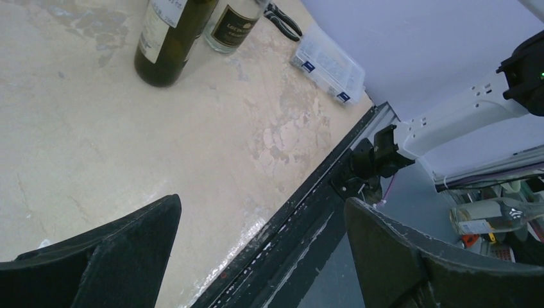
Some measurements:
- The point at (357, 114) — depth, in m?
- About 0.750 m.
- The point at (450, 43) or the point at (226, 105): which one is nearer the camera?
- The point at (226, 105).
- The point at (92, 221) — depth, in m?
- About 0.355 m.
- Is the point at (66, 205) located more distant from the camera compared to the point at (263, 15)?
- Nope.
